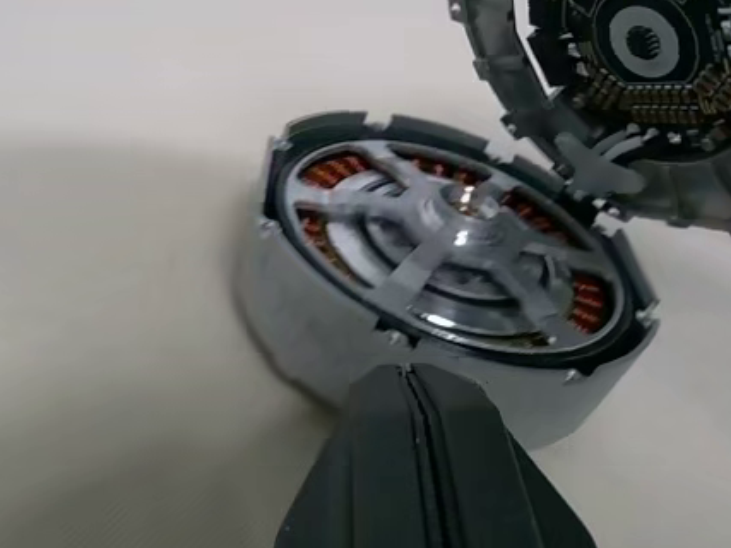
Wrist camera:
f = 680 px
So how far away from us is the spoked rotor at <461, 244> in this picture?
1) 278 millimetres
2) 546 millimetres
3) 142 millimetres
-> 3) 142 millimetres
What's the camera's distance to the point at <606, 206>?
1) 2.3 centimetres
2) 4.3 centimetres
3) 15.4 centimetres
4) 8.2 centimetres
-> 3) 15.4 centimetres
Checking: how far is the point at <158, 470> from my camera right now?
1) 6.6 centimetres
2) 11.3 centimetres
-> 2) 11.3 centimetres
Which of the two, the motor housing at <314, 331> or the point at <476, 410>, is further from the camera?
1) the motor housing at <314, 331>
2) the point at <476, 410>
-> 1) the motor housing at <314, 331>
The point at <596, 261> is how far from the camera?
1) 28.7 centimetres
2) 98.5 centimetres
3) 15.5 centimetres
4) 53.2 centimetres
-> 3) 15.5 centimetres
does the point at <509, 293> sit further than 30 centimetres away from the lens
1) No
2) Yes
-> 1) No
